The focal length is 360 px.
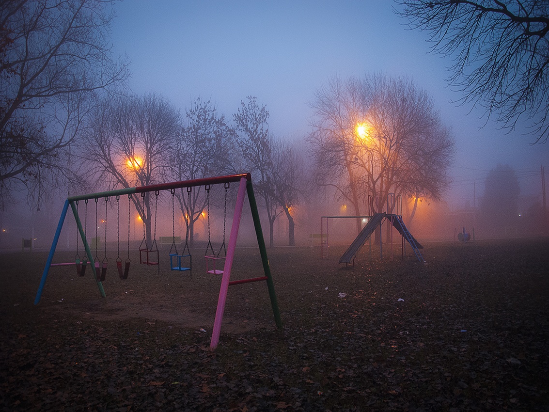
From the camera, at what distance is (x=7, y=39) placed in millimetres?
12571

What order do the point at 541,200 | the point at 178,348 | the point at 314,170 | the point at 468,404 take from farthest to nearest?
the point at 541,200, the point at 314,170, the point at 178,348, the point at 468,404

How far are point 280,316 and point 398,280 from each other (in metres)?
5.96

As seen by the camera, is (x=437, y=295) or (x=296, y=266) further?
(x=296, y=266)

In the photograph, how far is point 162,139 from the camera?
28.9m

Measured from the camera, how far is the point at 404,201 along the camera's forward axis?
54.7 m

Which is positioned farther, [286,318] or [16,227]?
[16,227]

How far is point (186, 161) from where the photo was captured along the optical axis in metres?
30.6

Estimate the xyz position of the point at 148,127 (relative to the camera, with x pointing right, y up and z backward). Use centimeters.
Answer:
(-1014, 635, -2904)

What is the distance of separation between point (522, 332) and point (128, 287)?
410 inches

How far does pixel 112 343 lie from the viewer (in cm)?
572

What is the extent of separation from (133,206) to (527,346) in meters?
64.1

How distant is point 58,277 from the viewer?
1380cm

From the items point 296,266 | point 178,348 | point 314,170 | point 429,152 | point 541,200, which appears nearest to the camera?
point 178,348

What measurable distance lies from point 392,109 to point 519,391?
2571 cm

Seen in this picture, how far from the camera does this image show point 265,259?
6.42 m

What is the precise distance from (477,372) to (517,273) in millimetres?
8949

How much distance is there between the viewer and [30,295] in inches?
395

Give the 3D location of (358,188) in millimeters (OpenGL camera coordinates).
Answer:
(6810, 1442, -29301)

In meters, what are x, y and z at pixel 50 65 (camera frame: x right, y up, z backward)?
(-9.90, 6.19, -15.91)

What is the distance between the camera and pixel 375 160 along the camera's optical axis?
28.4 m

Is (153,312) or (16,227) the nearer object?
(153,312)

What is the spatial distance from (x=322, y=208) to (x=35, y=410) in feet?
195
